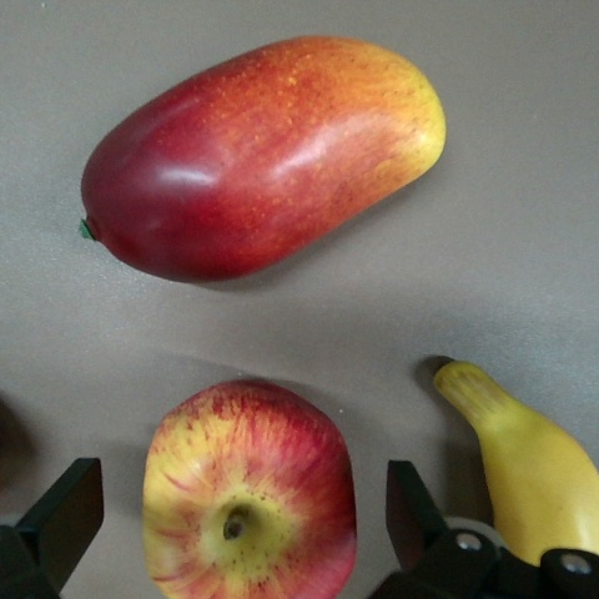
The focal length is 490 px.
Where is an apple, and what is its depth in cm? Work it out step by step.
Pixel: (250, 512)
Edge pixels: (144, 489), (352, 489)
Apparent size = 352 - 144 = 208 px
Actual size: about 5.9 cm
Depth = focal length * actual size / apparent size = 490 * 5.9 / 208 = 13.9 cm
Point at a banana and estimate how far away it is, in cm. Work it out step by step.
Pixel: (549, 498)
Edge pixels: (488, 485), (580, 446)
Apparent size = sqrt((580 - 488)^2 + (485 - 446)^2) = 100 px
Actual size: about 3.5 cm
Depth = focal length * actual size / apparent size = 490 * 3.5 / 100 = 17.1 cm
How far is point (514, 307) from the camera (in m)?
0.197
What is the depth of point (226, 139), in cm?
13.7
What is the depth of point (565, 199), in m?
0.196
